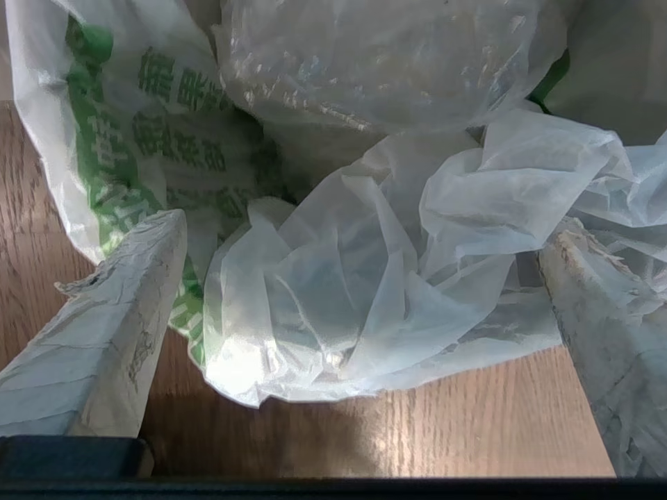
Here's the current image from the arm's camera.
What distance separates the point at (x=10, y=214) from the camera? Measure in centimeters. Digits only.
45.0

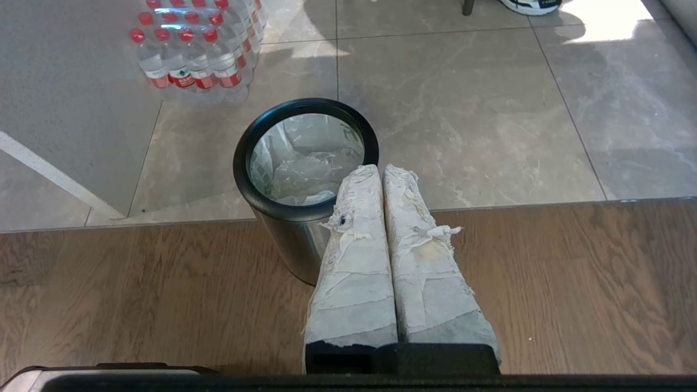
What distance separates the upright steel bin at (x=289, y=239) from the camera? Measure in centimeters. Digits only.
52.7

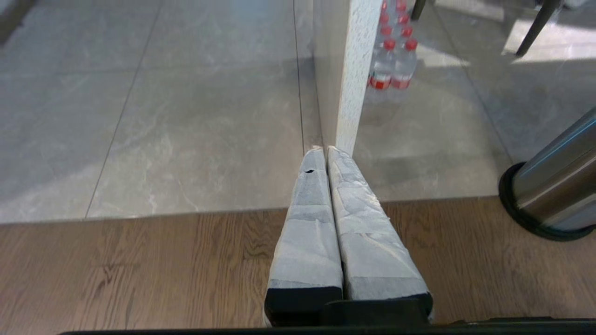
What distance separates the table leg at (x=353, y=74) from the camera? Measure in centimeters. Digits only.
46.7

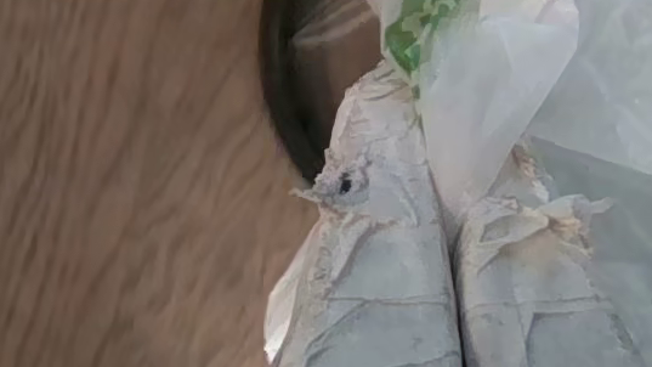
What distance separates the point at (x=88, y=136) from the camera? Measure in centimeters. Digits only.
41.3

